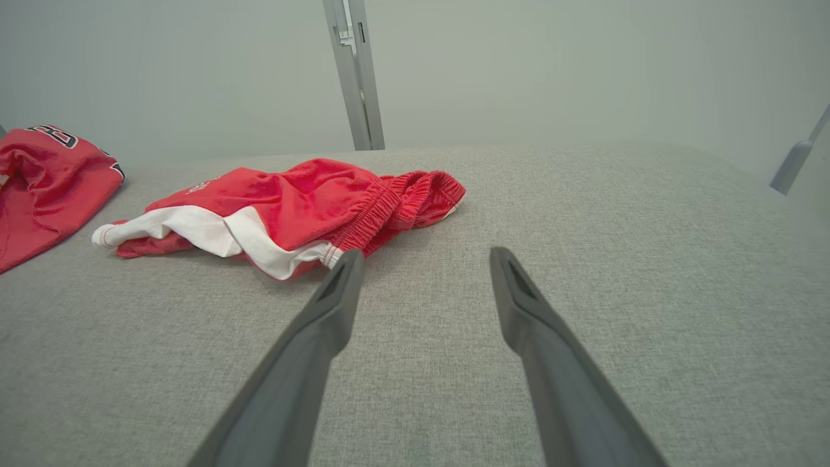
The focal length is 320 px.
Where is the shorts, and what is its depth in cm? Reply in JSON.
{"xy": [292, 201], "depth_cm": 23.9}
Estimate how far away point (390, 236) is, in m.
0.259
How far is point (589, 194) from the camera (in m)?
0.301
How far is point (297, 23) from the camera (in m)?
0.614
